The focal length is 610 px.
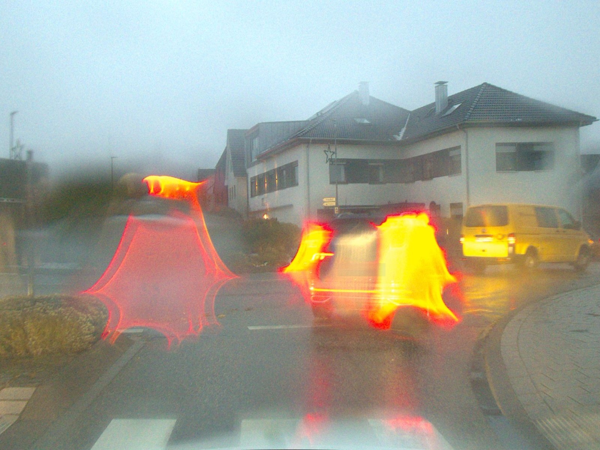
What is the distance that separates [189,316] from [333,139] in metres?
33.5

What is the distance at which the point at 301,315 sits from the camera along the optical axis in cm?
909

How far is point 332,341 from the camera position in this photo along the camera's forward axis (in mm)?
8077

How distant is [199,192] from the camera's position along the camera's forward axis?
6758 centimetres

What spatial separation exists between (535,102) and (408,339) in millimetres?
35095

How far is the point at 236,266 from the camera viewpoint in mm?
17694

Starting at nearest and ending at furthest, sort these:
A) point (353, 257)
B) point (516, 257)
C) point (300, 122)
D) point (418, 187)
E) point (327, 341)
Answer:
point (327, 341) → point (353, 257) → point (516, 257) → point (418, 187) → point (300, 122)

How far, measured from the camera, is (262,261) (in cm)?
1837

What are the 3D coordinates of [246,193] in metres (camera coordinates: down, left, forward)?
(-3.02, 5.41, 60.89)

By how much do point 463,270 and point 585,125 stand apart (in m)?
24.9

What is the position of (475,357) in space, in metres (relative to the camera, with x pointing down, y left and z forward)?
(1.49, -2.07, 7.21)

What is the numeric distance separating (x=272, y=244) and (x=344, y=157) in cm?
2486

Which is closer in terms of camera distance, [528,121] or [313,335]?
[313,335]

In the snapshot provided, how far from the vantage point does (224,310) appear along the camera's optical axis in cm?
1035

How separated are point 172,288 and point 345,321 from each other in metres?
6.56

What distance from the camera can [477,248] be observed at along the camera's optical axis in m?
17.3

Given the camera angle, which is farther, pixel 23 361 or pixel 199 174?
pixel 199 174

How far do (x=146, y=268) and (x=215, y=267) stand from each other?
196 cm

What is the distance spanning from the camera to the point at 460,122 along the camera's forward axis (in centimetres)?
3690

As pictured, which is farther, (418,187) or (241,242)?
(418,187)

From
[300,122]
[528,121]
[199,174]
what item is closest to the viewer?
[528,121]

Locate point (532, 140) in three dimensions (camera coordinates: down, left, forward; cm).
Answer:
(-496, -1436, 3774)

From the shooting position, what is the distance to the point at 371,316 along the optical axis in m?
8.55
